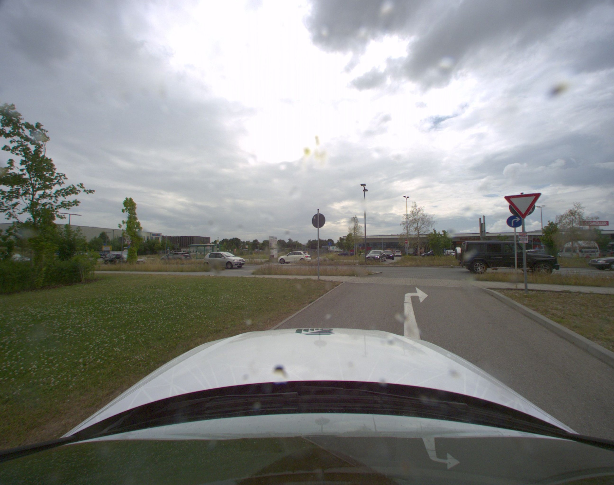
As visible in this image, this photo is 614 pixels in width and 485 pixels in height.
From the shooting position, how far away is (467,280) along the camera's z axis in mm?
10133

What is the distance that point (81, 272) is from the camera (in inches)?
371

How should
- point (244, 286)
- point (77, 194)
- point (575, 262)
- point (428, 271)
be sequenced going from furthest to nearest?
1. point (575, 262)
2. point (428, 271)
3. point (77, 194)
4. point (244, 286)

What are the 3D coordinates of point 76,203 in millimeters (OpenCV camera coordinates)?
(-10564, -1662, 10328)

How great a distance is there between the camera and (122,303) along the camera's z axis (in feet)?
18.7

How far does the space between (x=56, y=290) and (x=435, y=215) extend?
34.2 m

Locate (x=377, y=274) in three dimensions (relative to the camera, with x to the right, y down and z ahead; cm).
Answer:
(378, 190, 1318)

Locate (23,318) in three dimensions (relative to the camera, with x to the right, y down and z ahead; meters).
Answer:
(-5.54, 1.47, 4.42)

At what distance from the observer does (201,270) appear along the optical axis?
16489 mm

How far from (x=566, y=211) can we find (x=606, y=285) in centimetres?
2591

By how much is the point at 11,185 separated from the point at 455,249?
845 inches

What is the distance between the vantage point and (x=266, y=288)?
26.0 feet

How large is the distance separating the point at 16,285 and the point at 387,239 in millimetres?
76867

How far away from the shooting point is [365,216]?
2091cm

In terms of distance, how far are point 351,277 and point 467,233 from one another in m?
69.1

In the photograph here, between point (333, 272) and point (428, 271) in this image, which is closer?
point (333, 272)

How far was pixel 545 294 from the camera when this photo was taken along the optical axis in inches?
265

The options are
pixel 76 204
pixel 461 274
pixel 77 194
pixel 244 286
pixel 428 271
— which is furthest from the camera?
pixel 428 271

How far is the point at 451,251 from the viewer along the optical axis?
14.9 meters

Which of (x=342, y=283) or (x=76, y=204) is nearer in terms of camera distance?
(x=342, y=283)

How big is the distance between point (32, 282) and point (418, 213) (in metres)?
35.0

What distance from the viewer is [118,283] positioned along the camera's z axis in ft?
29.3

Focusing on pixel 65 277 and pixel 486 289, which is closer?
pixel 486 289
